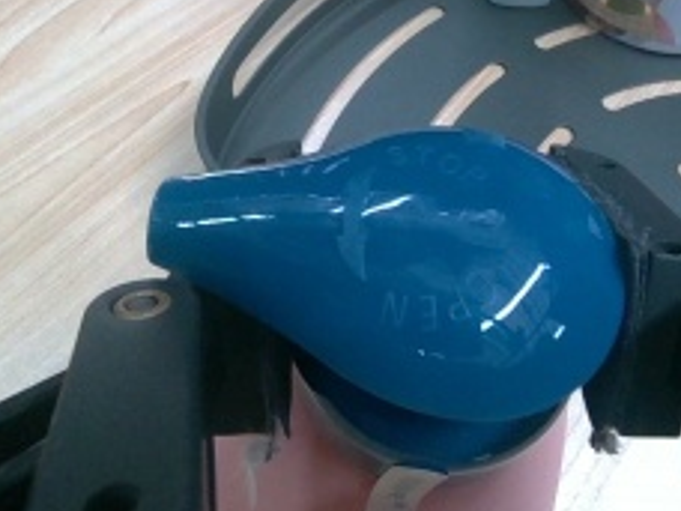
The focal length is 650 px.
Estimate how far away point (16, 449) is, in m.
0.067
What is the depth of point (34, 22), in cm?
27.3
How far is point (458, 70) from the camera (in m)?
0.274
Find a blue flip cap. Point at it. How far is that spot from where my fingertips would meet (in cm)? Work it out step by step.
Where the fingertips would meet: pixel (419, 220), depth ≈ 11.4 cm
Blue flip cap: pixel (404, 252), depth ≈ 7.3 cm
Ahead = object depth − fingertip depth = 7.3 − 11.4 = -4.1 cm
Right of the fingertips ≈ -0.5 cm
Down from the fingertips ≈ 0.1 cm
Straight-line distance = √(ahead² + right² + down²) = √((-4.1)² + (-0.5)² + 0.1²) = 4.1 cm
